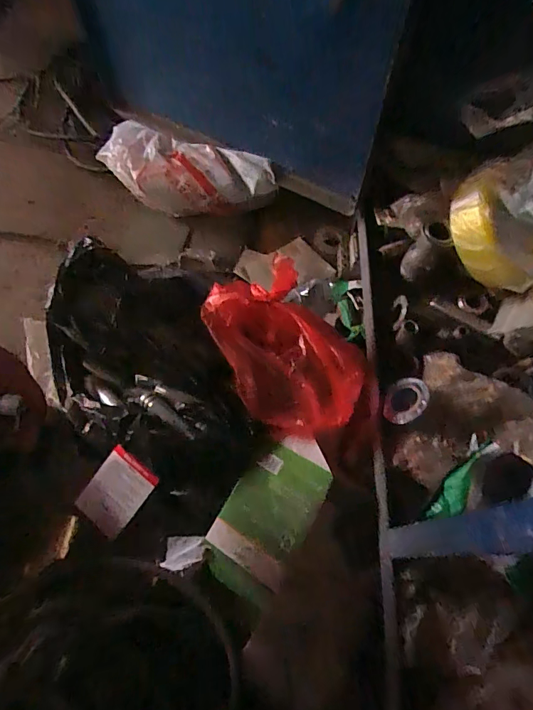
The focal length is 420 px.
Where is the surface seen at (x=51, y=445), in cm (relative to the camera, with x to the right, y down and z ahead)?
(-26.6, 11.2, 53.3)

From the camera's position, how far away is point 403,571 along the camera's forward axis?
1.381ft

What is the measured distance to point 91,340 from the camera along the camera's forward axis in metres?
0.499

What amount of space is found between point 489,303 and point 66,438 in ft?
1.932

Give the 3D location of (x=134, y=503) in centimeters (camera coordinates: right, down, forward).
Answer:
(-15.9, 17.9, 51.5)

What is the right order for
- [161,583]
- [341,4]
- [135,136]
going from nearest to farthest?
1. [341,4]
2. [161,583]
3. [135,136]

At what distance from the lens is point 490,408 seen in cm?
47.6

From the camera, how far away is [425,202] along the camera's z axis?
0.549 metres

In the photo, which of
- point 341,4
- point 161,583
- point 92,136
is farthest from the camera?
point 92,136

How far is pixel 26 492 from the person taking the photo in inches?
19.95

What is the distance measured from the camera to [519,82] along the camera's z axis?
18.97 inches

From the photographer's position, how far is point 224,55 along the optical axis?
469 mm

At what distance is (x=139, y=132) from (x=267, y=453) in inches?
21.73

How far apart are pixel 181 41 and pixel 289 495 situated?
52.4cm

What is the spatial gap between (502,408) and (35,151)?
87.4 cm

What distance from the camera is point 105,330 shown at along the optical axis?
501 mm

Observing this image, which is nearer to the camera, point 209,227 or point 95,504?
point 95,504

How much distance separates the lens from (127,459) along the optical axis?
0.520m

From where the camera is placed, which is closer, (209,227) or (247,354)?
(247,354)

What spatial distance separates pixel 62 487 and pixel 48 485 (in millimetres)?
17

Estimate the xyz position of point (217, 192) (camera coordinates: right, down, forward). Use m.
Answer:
(-0.076, -0.252, 0.644)

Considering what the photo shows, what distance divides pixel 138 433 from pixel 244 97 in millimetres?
469
